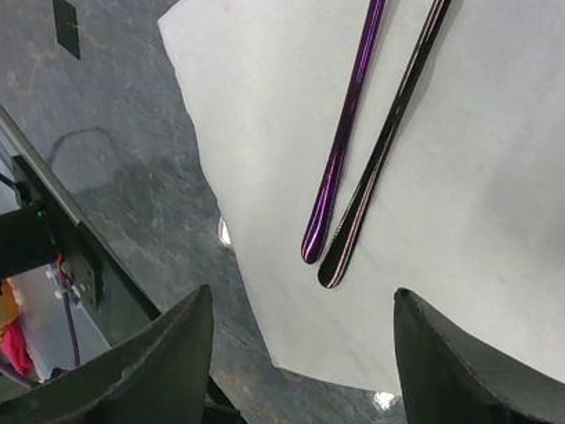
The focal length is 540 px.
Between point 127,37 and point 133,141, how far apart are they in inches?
2.76

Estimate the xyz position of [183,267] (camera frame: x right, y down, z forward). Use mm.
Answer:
(-67, 38, 369)

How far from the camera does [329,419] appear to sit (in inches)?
11.26

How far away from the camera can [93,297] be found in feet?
1.742

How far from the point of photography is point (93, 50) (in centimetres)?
37.2

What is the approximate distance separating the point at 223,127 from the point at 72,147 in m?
0.243

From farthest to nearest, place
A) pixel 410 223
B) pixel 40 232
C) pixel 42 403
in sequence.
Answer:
pixel 40 232 → pixel 410 223 → pixel 42 403

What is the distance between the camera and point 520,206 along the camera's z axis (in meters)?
0.161

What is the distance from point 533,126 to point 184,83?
0.193 m

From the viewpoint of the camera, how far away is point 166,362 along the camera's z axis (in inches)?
3.95

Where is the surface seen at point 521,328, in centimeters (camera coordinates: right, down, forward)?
(7.9, 3.8, 17.3)

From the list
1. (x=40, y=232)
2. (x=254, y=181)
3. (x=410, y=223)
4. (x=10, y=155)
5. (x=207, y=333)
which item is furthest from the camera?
(x=10, y=155)

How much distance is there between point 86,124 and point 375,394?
0.304m

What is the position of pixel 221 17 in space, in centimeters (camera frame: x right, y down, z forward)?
(-2.7, -8.8, 24.9)

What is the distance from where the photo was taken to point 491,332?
0.601ft

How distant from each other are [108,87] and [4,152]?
35.8 centimetres

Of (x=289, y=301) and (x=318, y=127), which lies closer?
(x=318, y=127)

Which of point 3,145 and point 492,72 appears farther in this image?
point 3,145

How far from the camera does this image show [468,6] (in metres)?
0.156

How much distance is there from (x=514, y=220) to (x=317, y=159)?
0.089m

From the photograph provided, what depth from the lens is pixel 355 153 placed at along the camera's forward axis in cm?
20.8

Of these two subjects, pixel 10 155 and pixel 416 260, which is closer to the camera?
pixel 416 260

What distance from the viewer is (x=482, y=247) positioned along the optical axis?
175 millimetres
